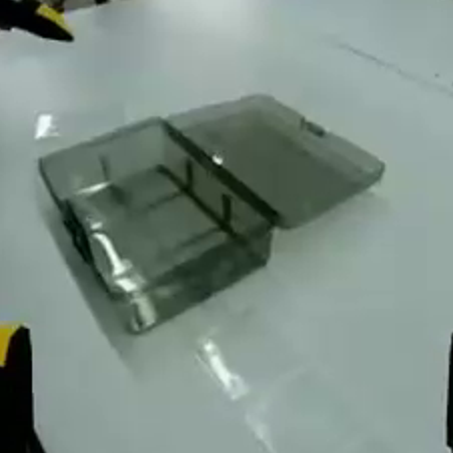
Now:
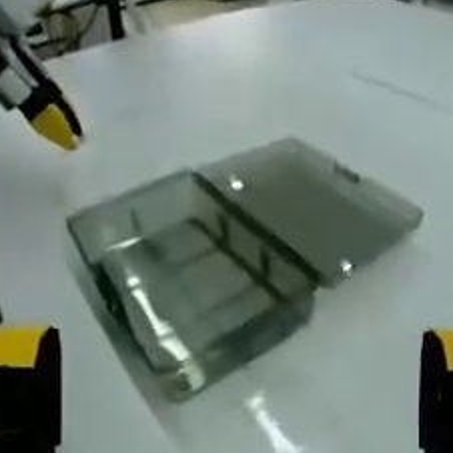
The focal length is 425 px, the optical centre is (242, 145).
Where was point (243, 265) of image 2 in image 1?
[206, 209]
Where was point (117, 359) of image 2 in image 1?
[79, 294]
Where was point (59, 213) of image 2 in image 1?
[31, 155]
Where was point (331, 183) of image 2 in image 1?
[297, 136]
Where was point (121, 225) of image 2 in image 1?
[90, 170]
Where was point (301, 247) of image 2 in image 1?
[264, 193]
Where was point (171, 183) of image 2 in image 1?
[141, 131]
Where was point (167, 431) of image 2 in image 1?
[123, 360]
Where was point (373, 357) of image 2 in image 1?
[330, 301]
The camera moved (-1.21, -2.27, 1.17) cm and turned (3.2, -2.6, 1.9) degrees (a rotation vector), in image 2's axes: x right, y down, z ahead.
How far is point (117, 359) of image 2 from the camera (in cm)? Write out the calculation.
Same point in image 1: (79, 294)
Lens distortion: too large to triangulate
Estimated depth ≈ 24.7 cm
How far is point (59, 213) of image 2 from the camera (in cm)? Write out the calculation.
Same point in image 1: (31, 155)
Lens distortion: too large to triangulate
Estimated depth ≈ 38.6 cm
